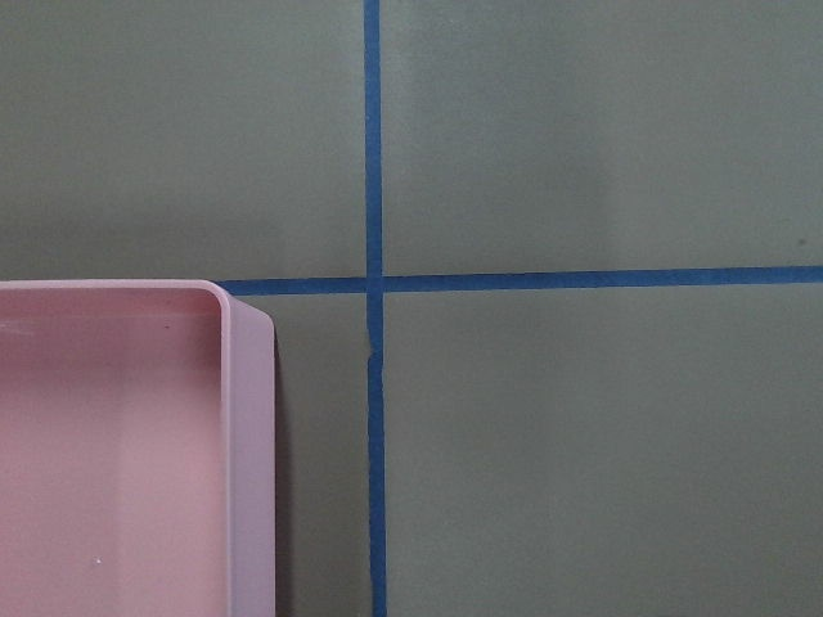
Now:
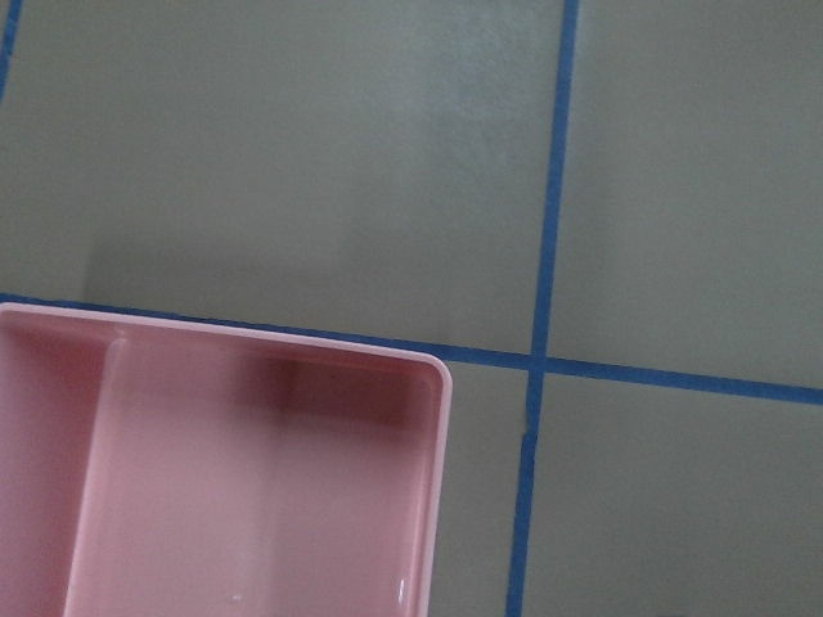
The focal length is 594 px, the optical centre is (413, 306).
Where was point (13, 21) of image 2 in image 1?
out of view
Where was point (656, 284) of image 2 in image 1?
[487, 187]
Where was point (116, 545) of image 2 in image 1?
out of view
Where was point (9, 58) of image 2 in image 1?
out of view
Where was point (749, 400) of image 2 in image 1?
[592, 293]
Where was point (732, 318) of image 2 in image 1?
[567, 211]
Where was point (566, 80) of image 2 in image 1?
out of view
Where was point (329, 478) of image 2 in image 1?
[176, 429]
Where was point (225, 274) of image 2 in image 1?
[45, 235]
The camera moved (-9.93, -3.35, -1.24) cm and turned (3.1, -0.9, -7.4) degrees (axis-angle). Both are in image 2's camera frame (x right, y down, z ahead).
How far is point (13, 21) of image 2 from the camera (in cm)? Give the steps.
Same point in image 1: out of view, so can't triangulate
Estimated depth ≈ 43.8 cm
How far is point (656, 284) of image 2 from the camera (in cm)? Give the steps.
Same point in image 1: (487, 187)
Lens distortion: small
Corrected for the turn = (487, 187) rotated by (-3.1, 0.9, 7.4) degrees = (508, 231)
Parallax in x = 508 − 656 = -148 px
Pixels from centre = 508 − 413 = 95 px
Depth = (focal length × move right − pixels from centre × move ahead) / parallax = (594 × (-9.93) − 95 × (-1.24)) / (-148) = (-5898.42 − (-117.8)) / (-148) = -5780.62 / (-148) = 39.1 cm
